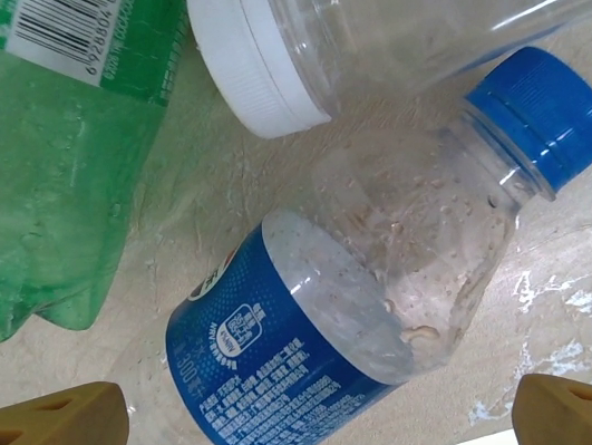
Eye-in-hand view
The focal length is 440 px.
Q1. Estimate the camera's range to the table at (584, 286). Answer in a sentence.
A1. The camera is separated from the table at (584, 286) by 13.3 centimeters.

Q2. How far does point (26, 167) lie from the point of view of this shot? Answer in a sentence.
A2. Relative to the camera, point (26, 167) sits at a depth of 9.7 centimeters.

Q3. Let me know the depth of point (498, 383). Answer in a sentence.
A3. From where the picture was taken, point (498, 383) is about 14.9 centimeters away.

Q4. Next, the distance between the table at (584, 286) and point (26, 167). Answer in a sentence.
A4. As the crow flies, the table at (584, 286) to point (26, 167) is 15.8 centimeters.

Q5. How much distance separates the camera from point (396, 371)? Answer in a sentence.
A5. The distance from the camera to point (396, 371) comes out to 9.5 centimeters.

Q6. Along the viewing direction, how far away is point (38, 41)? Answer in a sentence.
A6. Point (38, 41) appears at a camera distance of 8.8 centimeters.

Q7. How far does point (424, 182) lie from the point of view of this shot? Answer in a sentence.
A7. The distance between the lens and point (424, 182) is 10.0 centimeters.

